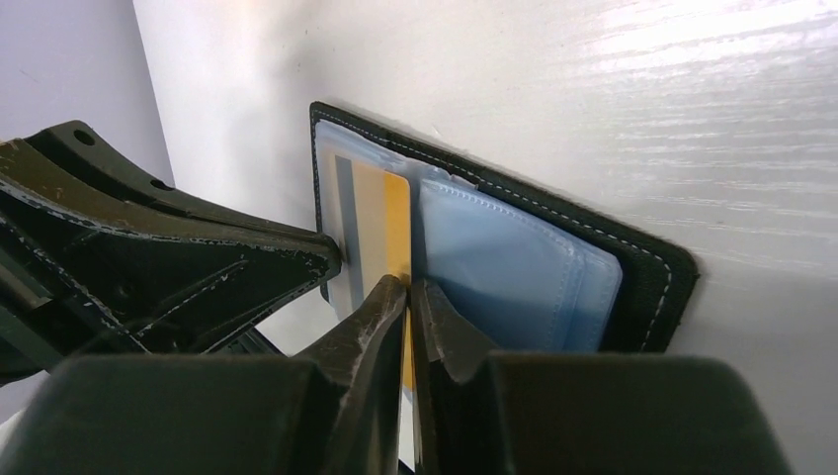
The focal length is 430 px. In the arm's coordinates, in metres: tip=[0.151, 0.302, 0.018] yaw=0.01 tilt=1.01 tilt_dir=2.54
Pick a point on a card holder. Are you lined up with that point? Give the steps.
Card holder: pixel (655, 264)
Spot straight below the gripper: (408, 288)
Offset right in the picture ≈ 0.073 m
Offset up in the picture ≈ 0.033 m
Picture right, in the arm's axes = (cos(yaw), sin(yaw)) = (cos(0.01), sin(0.01)) = (1.000, 0.010)
Picture up, in the arm's axes = (-sin(yaw), cos(yaw)) = (-0.010, 1.000)
Move = offset right * picture right + offset up * picture up = 0.073 * (1.000, 0.010) + 0.033 * (-0.010, 1.000) = (0.073, 0.034) m
Target = tip + move = (0.151, 0.302) + (0.073, 0.034) = (0.224, 0.336) m
Distance to move = sqrt(0.073^2 + 0.034^2) = 0.081 m
Lined up (within 0.02 m)? 0.081 >= 0.02, so no
